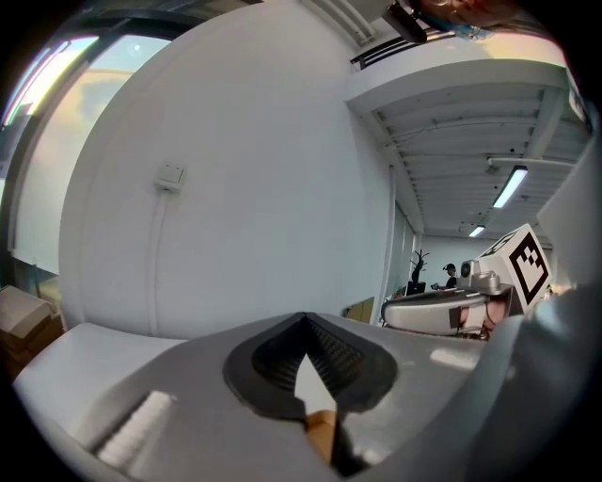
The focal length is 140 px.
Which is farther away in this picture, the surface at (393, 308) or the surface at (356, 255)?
The farther one is the surface at (356, 255).
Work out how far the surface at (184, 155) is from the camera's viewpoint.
I'd say 33.4 cm.
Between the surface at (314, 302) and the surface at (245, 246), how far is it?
Roughly 48.5 cm in a straight line.
